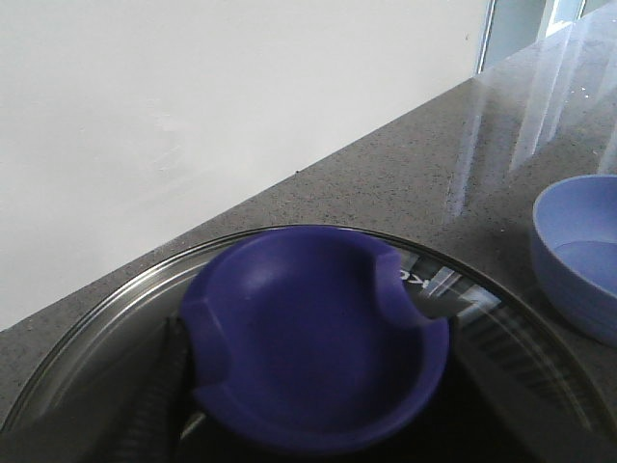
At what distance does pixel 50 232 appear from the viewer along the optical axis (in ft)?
1.123

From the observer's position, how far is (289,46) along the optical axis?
42.1 centimetres

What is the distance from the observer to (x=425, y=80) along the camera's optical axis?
0.602m

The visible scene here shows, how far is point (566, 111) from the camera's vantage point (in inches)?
24.29

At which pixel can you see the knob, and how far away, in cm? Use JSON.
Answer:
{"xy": [318, 337], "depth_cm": 9.8}

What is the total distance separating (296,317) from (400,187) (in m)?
0.396

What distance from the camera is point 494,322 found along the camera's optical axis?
175mm

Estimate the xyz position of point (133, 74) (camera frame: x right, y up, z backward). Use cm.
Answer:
(-12.2, 9.5, -33.2)

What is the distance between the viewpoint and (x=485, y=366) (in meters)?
0.089

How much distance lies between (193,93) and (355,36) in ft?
0.619

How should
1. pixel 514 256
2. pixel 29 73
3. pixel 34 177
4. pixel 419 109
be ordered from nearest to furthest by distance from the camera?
pixel 29 73 → pixel 34 177 → pixel 514 256 → pixel 419 109

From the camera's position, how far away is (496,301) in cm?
17.9

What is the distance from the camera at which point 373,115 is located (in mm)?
557

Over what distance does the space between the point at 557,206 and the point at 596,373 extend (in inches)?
4.73

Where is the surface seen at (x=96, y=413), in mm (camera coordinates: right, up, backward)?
(-31, -30, -71)

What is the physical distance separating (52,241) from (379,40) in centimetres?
36.4

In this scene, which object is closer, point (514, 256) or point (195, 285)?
point (195, 285)

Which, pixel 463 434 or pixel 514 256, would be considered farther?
pixel 514 256
